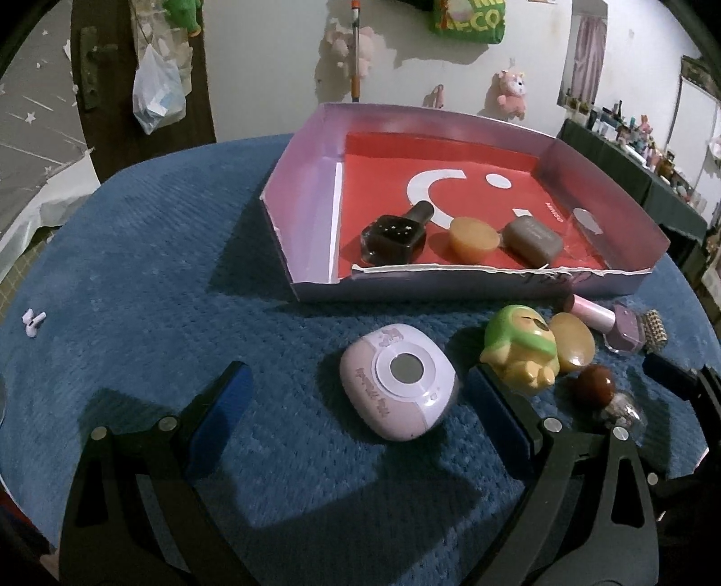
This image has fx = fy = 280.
Q: Say how far the pink case at (399,389) is from the spot at (376,148). (in cm) A rough figure will do. Format: JSON
A: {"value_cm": 27}
Q: Can you tell how far the spot at (423,417) is from the camera? (in cm) A rough figure will do. Format: JSON
A: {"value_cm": 10}
Q: Which one is more distant from the lens: the blue cloth at (158,280) or the pink case at (399,389)? Format: JSON
A: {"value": "blue cloth"}
Q: Depth of the spot at (519,441) from the viewer? (in cm) A rough figure will do. Format: JSON
A: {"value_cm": 6}
Q: How far from the camera would you say the spot at (238,439) is? (in cm) A rough figure will do. Format: JSON
A: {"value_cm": 10}
Q: Camera distance of the spot at (575,313)? (in cm) A rough figure will do. Format: JSON
A: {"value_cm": 14}
